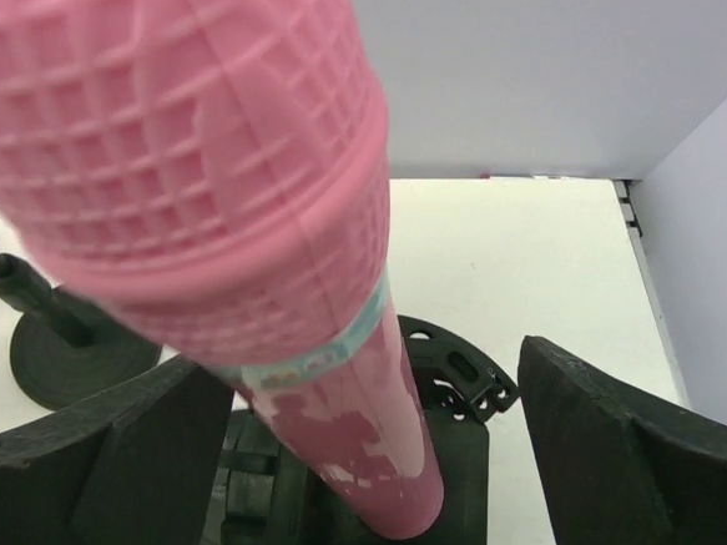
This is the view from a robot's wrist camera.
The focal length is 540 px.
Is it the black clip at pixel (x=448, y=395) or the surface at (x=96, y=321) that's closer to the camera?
the black clip at pixel (x=448, y=395)
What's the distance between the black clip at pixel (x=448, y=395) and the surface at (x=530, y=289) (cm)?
35.4 centimetres
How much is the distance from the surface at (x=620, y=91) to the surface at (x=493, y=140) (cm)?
11.7 centimetres
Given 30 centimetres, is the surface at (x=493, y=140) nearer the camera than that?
no
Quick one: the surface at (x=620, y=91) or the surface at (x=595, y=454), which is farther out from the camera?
the surface at (x=620, y=91)
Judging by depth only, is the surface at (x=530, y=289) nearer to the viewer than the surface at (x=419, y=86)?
no
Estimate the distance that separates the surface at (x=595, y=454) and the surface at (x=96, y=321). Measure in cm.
41.5 centimetres
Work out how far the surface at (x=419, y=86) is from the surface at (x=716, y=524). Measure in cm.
41.9 centimetres
